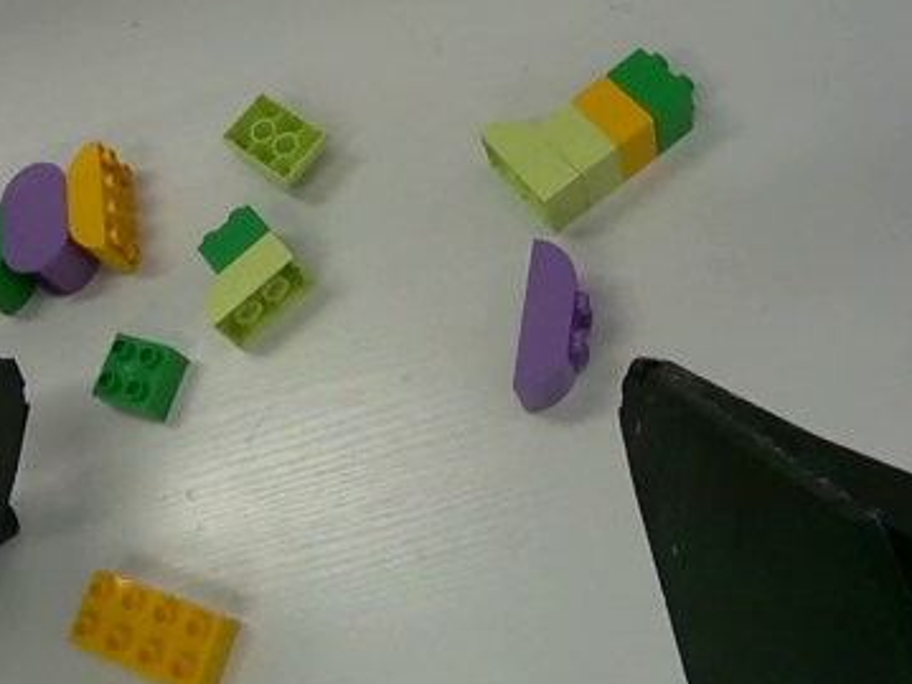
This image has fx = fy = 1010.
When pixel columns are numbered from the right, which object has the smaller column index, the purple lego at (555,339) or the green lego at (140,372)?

The purple lego

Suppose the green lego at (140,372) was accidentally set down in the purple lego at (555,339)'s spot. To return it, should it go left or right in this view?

Left

